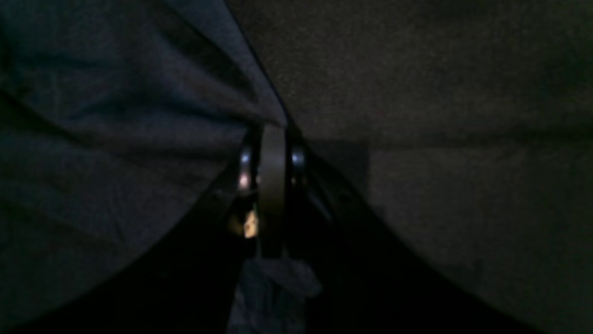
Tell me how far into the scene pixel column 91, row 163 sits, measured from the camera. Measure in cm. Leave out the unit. 15.4
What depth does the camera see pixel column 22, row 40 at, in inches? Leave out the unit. 5.7
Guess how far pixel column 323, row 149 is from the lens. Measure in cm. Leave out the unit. 16.1
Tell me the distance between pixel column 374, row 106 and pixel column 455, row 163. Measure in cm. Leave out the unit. 5.2
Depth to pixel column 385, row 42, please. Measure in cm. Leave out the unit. 15.2
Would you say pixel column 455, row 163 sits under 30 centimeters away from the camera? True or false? true
